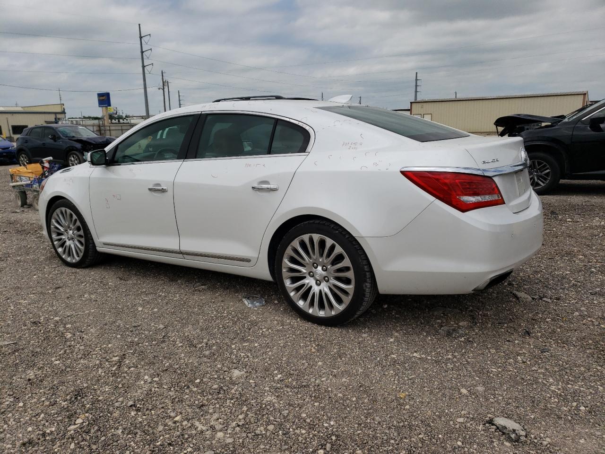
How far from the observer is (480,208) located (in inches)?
113

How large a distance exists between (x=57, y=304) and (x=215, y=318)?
1.42 meters

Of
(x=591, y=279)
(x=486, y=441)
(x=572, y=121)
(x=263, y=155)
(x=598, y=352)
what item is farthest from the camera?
(x=572, y=121)

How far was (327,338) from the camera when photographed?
3.30m

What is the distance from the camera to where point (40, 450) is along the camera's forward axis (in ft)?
7.42

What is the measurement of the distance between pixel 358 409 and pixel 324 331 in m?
0.91

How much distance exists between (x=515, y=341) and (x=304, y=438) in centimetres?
167

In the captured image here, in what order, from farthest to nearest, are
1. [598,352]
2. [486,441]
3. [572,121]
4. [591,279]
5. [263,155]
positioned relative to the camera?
1. [572,121]
2. [591,279]
3. [263,155]
4. [598,352]
5. [486,441]

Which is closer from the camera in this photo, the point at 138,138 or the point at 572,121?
the point at 138,138

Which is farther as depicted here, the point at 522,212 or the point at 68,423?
the point at 522,212

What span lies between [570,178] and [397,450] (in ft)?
24.1

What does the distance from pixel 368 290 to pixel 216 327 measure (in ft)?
3.82

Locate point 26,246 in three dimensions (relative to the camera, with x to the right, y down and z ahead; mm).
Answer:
(-3444, 245, 6062)

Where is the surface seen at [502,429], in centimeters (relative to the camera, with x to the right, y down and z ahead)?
(96, 97, 233)

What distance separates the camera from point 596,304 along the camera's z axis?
3.73 m

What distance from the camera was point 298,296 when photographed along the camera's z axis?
3.50 meters

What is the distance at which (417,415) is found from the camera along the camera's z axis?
2455 mm

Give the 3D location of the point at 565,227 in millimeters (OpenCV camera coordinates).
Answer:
(3285, 3, 6074)

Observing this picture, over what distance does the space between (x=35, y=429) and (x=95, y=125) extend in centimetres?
4345

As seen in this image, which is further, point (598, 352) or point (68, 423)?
point (598, 352)

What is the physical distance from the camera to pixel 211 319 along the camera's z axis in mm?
3682

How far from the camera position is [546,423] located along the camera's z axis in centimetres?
235

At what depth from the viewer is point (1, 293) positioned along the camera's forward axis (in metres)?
4.34
